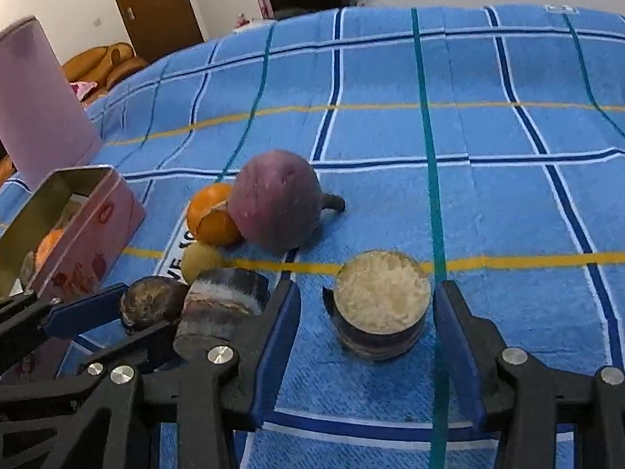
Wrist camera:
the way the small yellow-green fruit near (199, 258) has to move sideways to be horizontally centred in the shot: right.
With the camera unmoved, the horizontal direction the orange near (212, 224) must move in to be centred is right.
